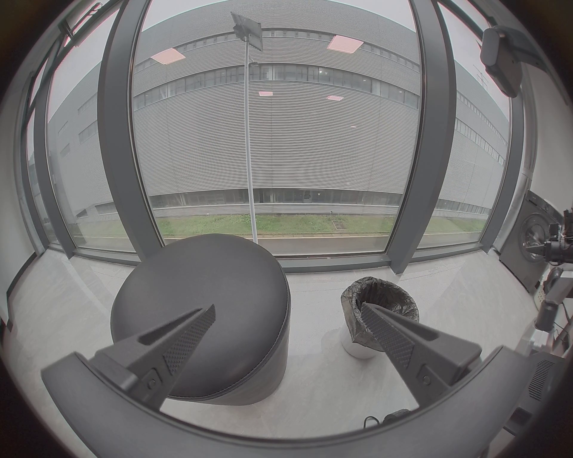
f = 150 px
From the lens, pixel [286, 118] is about 54.6 cm away.
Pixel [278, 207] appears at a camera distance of 74.4 cm.
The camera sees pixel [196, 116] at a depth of 50.8 cm.
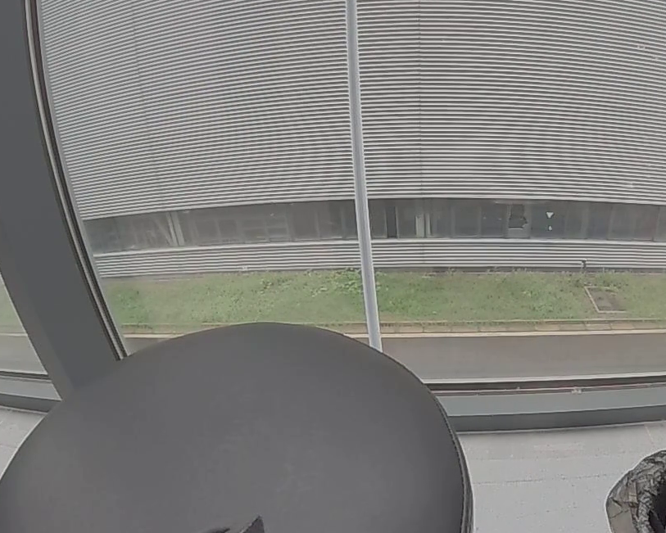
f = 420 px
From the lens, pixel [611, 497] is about 37.5 cm away.
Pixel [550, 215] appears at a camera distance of 65.6 cm.
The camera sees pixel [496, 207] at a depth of 67.4 cm.
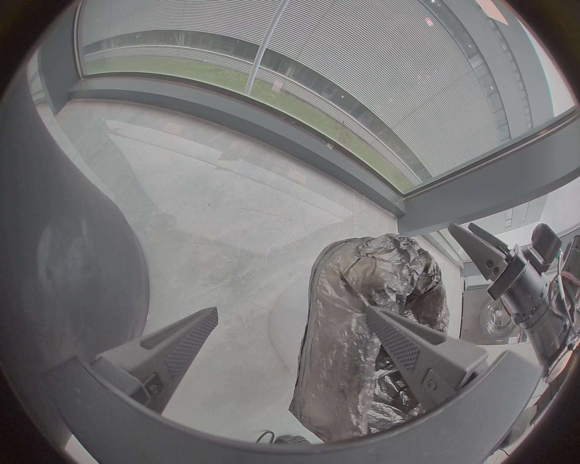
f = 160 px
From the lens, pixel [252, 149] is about 36.2 cm away.
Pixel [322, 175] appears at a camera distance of 44.4 cm.
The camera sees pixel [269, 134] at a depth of 35.5 cm.
